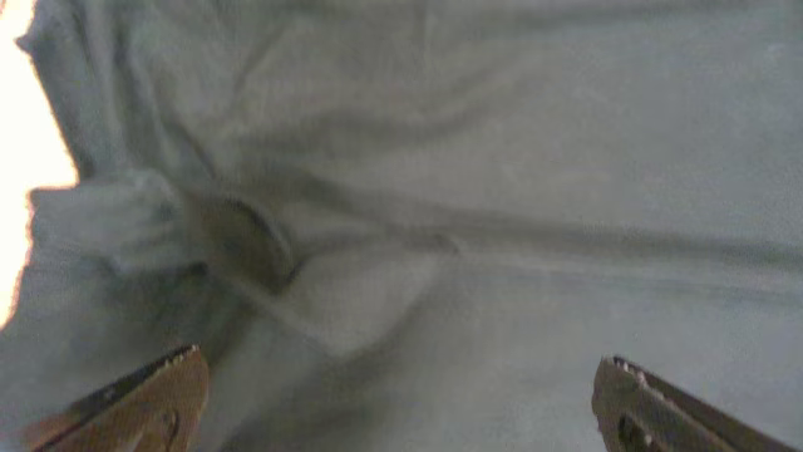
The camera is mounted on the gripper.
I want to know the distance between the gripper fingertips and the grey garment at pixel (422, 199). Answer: ~0.136 m.
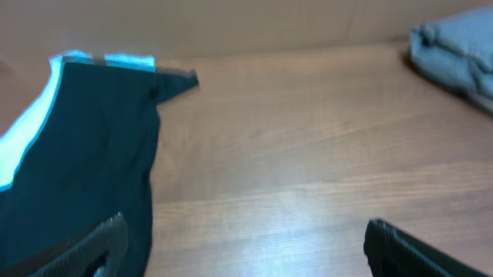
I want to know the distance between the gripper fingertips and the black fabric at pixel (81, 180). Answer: ~0.394 m.
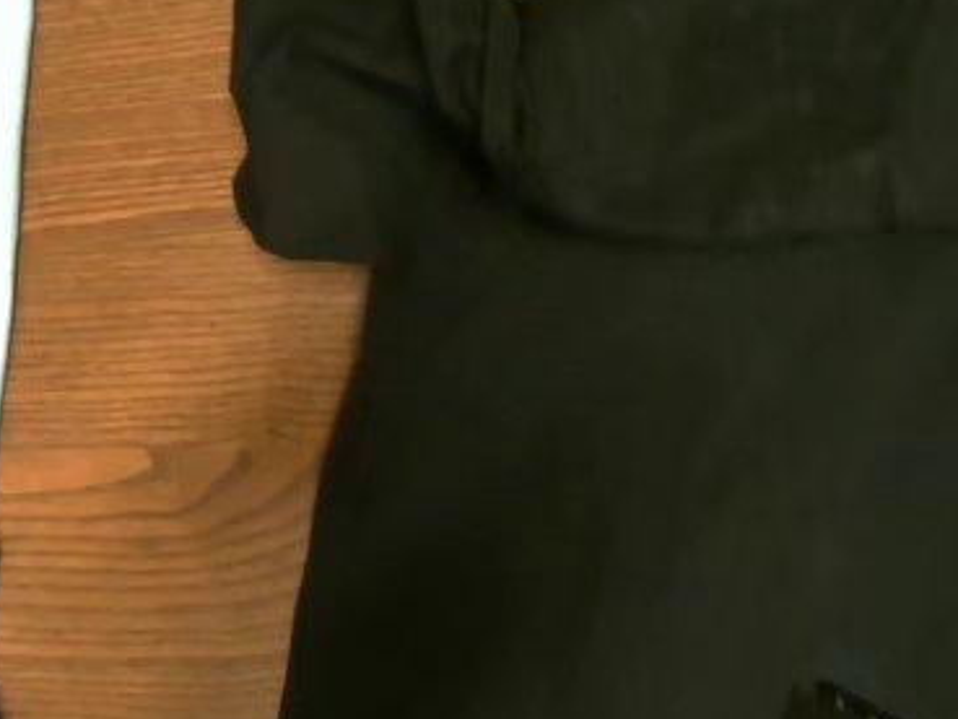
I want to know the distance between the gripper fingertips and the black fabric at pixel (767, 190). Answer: ~0.257 m.
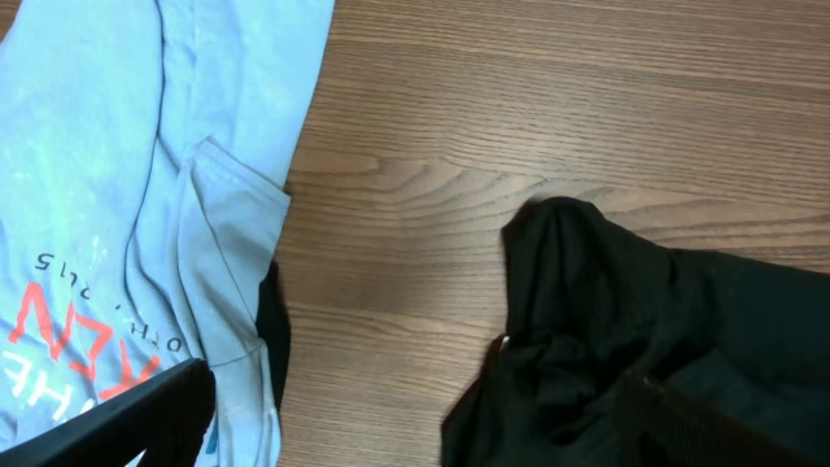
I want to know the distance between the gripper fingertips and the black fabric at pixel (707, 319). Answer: ~0.331 m.
